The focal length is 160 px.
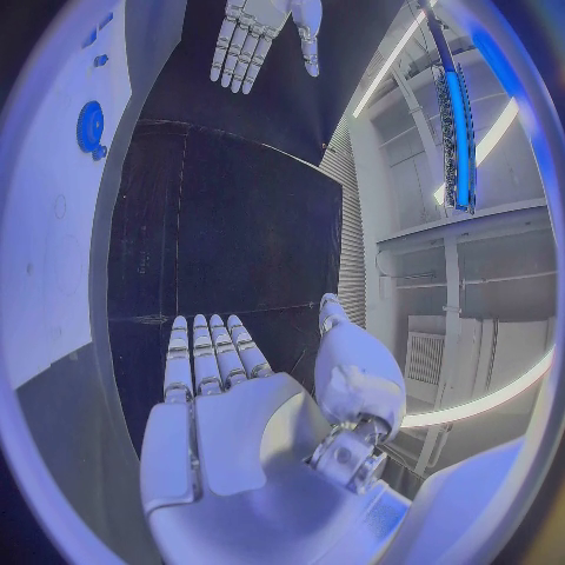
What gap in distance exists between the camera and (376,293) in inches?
57.76

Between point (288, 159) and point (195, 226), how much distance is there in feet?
2.192

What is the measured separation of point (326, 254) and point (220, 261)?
0.713 metres

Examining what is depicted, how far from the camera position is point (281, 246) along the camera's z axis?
0.920 metres

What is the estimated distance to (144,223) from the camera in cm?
55.7

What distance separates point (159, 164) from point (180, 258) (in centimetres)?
39.0

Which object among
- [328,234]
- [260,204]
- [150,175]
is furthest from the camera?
[328,234]

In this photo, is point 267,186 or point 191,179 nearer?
point 191,179

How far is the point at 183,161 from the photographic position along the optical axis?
0.625 m

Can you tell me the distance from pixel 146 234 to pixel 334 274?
1.171 metres

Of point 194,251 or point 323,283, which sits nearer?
point 194,251

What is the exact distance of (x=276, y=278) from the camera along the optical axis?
91.1 centimetres

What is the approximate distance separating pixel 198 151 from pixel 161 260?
0.479m

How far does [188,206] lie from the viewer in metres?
0.667

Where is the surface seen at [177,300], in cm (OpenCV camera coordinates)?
(-46.8, 6.9, 66.4)

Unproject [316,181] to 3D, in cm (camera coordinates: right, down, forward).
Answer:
(27.8, -57.4, 103.2)

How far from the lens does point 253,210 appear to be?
0.827 metres

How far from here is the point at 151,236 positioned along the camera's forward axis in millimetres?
586

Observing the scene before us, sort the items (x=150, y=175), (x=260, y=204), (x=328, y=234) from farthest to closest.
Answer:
(x=328, y=234)
(x=260, y=204)
(x=150, y=175)

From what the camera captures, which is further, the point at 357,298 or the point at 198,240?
the point at 357,298

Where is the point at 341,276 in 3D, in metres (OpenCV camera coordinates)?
(0.520, -0.041, 1.216)

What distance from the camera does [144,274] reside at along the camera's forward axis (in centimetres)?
57.9

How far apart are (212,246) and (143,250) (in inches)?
13.27
